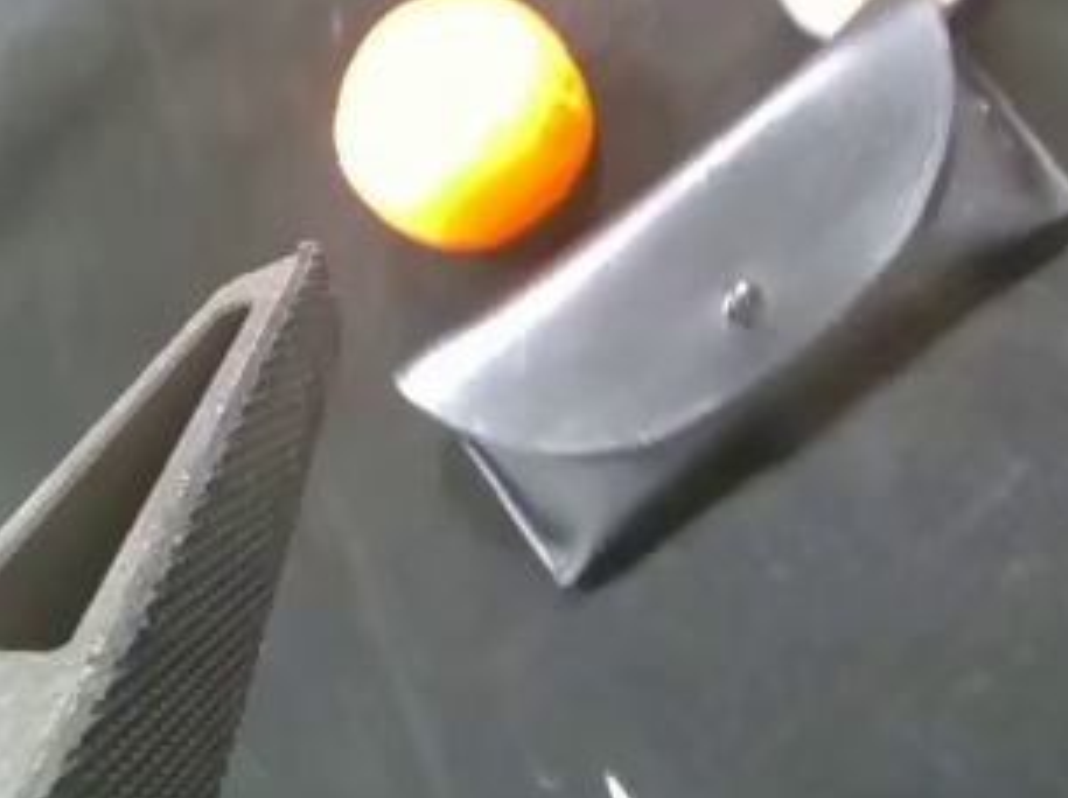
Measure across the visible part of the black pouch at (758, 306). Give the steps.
Actual size: about 6.3 cm
Endpoints: (663, 186), (815, 379)
Apparent size = sqrt((815 - 663)^2 + (379 - 186)^2) = 246 px
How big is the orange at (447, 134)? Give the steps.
Actual size: about 7.3 cm
Endpoints: (373, 209), (552, 30)
Apparent size = sqrt((552 - 373)^2 + (209 - 30)^2) = 253 px
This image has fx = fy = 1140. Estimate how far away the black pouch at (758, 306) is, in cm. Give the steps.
Depth = focal length * actual size / apparent size = 1140 * 6.3 / 246 = 29.2 cm
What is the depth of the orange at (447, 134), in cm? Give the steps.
Depth = focal length * actual size / apparent size = 1140 * 7.3 / 253 = 32.9 cm
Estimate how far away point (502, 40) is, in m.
0.324
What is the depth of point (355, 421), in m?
0.354
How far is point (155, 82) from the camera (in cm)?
47.1
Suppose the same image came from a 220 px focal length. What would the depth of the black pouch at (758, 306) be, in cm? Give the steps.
Depth = focal length * actual size / apparent size = 220 * 6.3 / 246 = 5.6 cm
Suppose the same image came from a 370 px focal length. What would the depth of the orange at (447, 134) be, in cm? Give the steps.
Depth = focal length * actual size / apparent size = 370 * 7.3 / 253 = 10.7 cm
